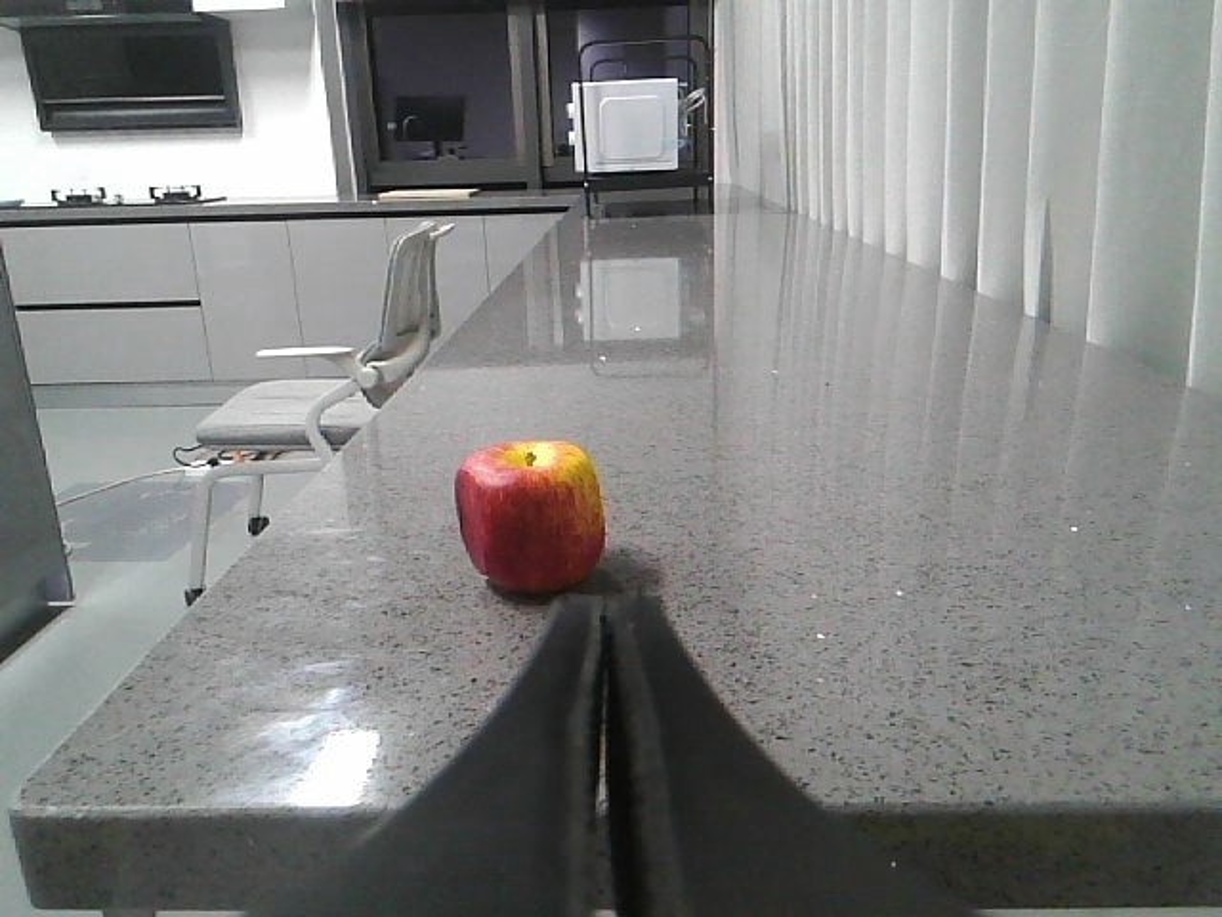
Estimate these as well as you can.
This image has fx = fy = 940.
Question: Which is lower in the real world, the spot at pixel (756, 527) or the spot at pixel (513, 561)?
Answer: The spot at pixel (756, 527)

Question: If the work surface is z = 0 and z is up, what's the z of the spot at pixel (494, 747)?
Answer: Approximately 15.2cm

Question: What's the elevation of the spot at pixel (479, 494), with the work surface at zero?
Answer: Approximately 5.5cm

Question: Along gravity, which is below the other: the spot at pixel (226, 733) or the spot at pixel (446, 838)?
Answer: The spot at pixel (226, 733)

